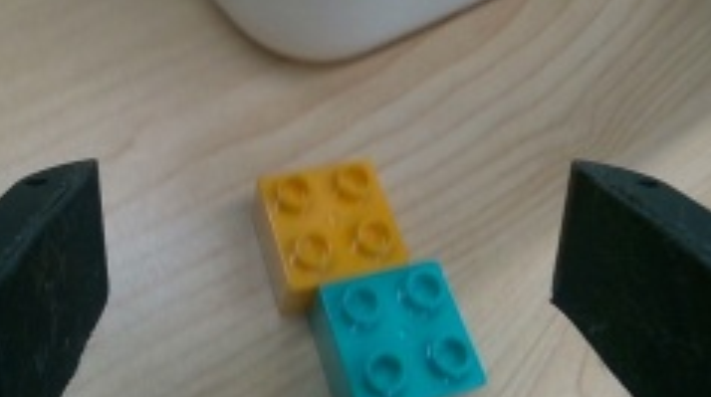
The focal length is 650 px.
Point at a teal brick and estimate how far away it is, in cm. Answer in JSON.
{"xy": [398, 341], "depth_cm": 14.9}
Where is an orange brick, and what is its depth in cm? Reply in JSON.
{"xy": [330, 225], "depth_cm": 16.3}
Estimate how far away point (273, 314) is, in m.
0.169
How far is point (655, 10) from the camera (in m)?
0.249
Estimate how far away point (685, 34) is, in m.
0.244
